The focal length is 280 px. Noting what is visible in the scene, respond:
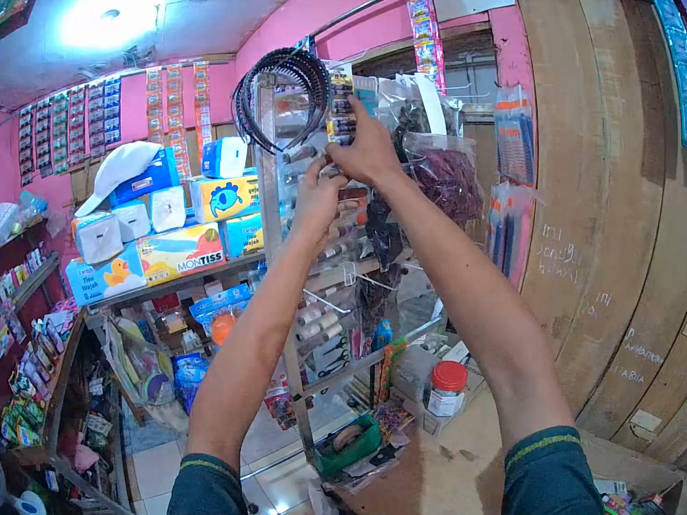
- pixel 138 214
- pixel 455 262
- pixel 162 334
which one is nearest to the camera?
pixel 455 262

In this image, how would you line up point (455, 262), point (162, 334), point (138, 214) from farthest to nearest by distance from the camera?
point (162, 334)
point (138, 214)
point (455, 262)

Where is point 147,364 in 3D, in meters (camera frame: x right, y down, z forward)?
(-0.514, 0.280, 0.565)

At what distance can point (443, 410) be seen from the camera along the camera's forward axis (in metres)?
0.643

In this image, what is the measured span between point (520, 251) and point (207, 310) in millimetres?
850

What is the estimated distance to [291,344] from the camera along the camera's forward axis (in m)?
0.522

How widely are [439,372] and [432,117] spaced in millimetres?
598

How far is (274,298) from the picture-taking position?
29.6 centimetres

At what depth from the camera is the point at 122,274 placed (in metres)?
0.457

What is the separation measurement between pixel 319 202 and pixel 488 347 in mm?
240

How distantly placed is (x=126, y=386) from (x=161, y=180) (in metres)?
0.546

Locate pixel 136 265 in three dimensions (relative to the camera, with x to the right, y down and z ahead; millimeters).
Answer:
(-439, 16, 476)

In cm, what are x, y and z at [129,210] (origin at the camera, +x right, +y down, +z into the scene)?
(-48.5, -10.8, 49.4)

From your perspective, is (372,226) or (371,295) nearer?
(372,226)

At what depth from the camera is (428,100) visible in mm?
412

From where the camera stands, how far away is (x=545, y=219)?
615 millimetres

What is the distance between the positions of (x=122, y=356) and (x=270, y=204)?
0.556 metres

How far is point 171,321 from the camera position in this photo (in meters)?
0.800

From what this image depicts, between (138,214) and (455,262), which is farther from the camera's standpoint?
(138,214)

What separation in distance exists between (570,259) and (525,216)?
0.617 feet

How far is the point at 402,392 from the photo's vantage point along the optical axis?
76.7cm

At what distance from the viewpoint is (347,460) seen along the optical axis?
2.001 feet
